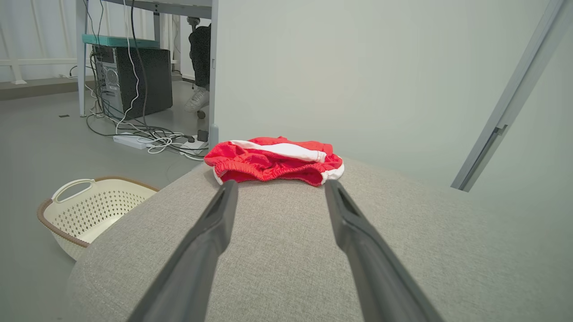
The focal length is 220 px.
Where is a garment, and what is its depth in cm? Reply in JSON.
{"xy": [263, 159], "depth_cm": 37.7}
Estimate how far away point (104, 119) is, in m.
1.606
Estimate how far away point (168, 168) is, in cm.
116.6
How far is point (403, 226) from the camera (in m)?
0.315
